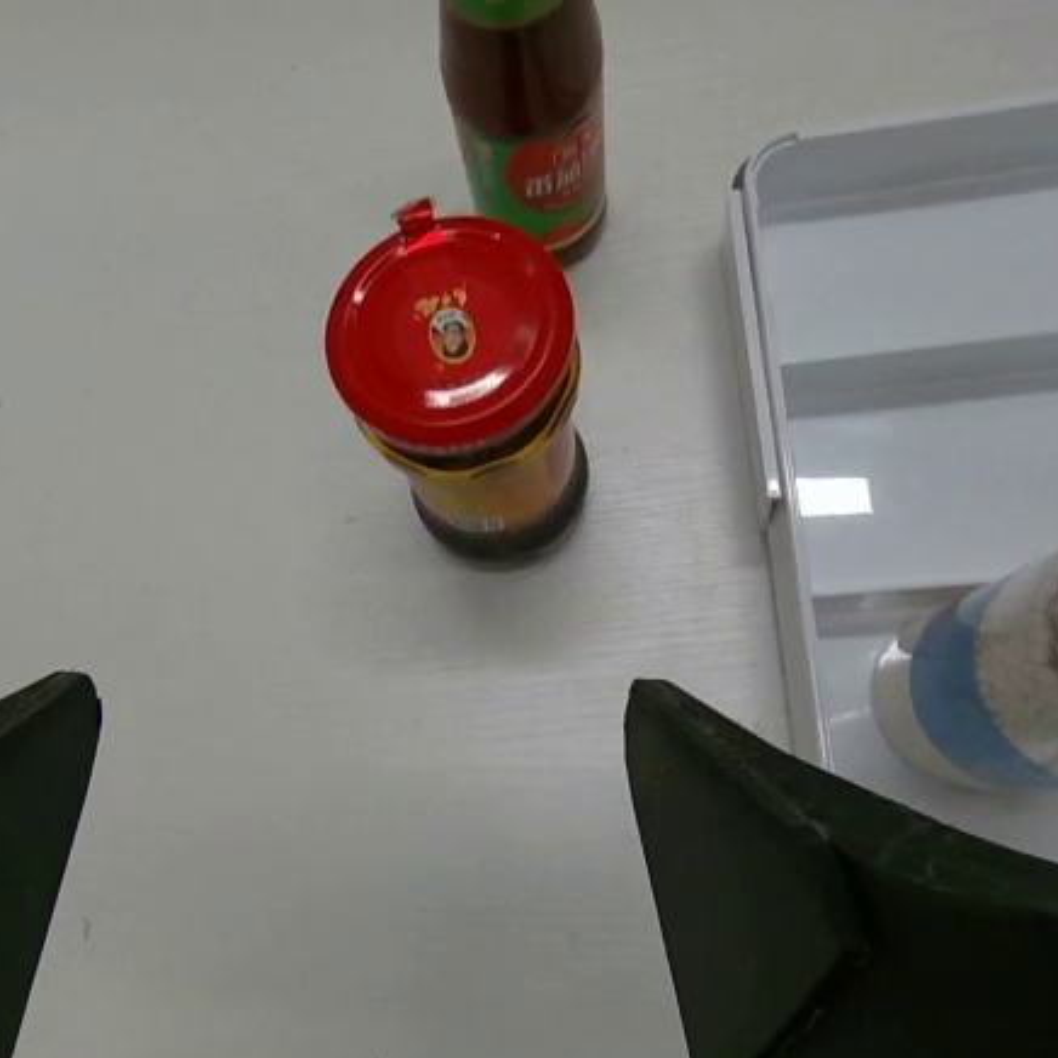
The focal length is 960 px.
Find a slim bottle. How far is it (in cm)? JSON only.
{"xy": [518, 59], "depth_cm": 28.6}
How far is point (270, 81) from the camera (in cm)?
44.5
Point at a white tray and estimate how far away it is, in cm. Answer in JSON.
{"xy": [959, 285], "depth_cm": 34.5}
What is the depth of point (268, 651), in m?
0.382
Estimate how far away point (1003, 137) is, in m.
0.329
